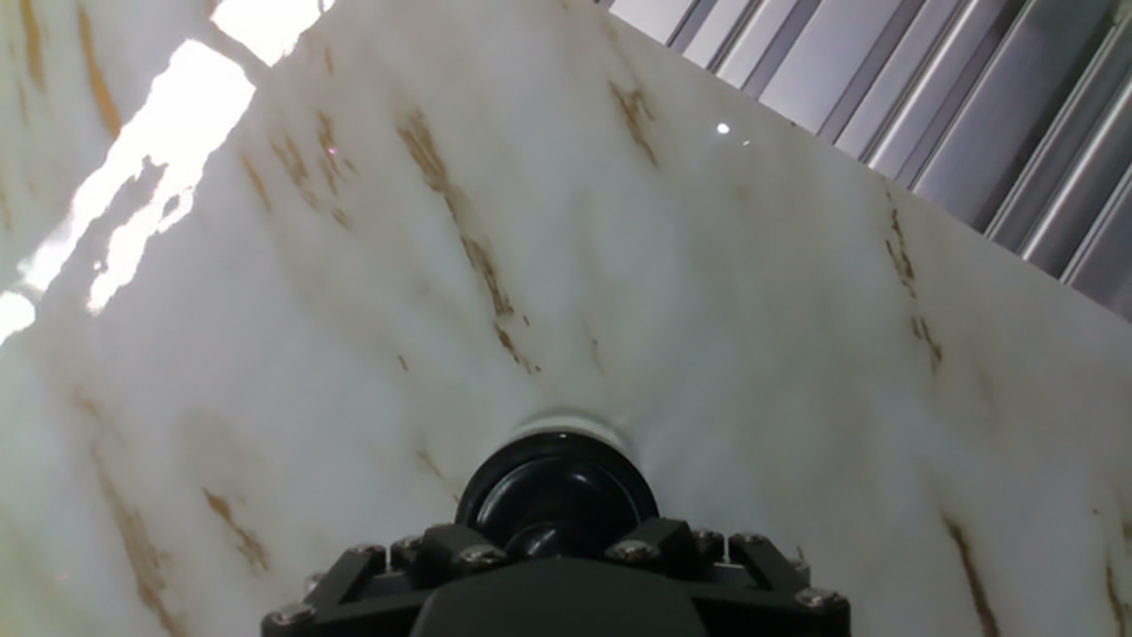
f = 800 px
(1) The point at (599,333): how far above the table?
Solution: Approx. 0.0 inches.
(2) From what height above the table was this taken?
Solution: Approx. 14.2 inches.
